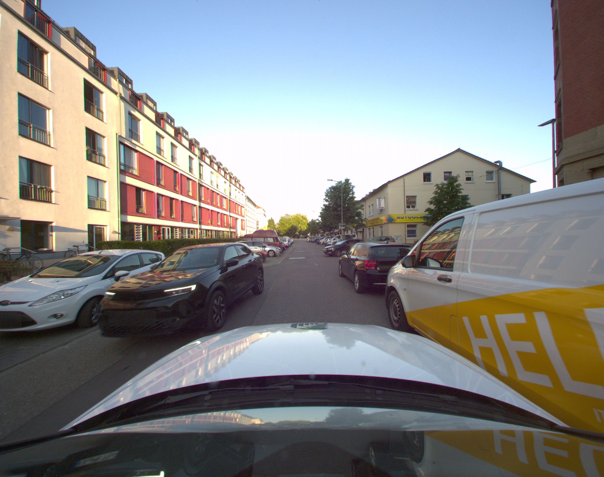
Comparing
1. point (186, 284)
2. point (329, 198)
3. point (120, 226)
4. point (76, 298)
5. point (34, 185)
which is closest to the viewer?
point (186, 284)

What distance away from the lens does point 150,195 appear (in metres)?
23.7

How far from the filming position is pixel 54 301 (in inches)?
160

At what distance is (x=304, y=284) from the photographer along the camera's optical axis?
7.58 m

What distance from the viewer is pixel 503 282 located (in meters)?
1.70

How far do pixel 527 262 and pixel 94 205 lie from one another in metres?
23.6

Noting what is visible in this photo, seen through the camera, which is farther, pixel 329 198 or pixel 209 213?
pixel 209 213

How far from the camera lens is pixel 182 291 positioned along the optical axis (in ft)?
12.0

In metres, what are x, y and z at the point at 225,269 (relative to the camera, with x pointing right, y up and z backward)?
(-1.59, -0.63, -4.42)

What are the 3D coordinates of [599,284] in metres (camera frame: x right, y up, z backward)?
(1.55, -0.25, -1.19)

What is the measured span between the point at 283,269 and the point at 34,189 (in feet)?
51.5

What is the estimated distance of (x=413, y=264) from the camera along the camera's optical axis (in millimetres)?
3065

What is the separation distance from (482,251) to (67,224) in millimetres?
21917

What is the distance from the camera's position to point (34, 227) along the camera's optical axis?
524 inches

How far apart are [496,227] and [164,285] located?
4.24 meters

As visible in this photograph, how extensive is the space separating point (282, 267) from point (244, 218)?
51.8 meters

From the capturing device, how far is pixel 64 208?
48.9 ft

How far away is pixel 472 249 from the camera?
83.4 inches

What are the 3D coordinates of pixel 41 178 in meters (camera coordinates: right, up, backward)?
(-16.08, 3.53, -13.71)

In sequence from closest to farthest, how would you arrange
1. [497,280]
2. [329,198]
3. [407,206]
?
[497,280]
[329,198]
[407,206]

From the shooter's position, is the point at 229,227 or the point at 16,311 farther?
the point at 229,227

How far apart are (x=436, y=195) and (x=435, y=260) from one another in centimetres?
2937

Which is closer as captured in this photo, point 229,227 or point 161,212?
point 161,212
